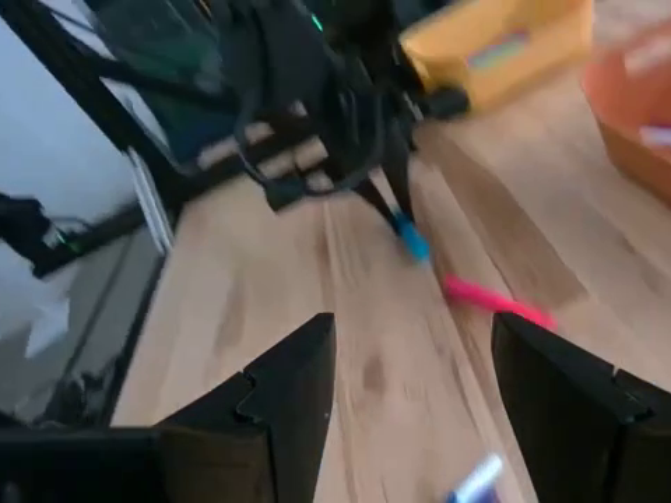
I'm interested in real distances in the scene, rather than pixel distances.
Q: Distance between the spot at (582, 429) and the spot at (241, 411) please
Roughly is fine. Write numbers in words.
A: Fifty millimetres.
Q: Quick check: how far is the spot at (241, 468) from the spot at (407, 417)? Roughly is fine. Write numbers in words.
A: Two hundred forty-seven millimetres.
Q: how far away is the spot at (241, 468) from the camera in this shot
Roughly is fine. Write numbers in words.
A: Fifty-three millimetres.
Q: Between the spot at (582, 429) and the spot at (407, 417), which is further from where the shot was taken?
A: The spot at (407, 417).
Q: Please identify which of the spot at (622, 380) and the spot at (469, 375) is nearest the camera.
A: The spot at (622, 380).
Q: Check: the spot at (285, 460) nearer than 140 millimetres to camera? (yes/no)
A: Yes.
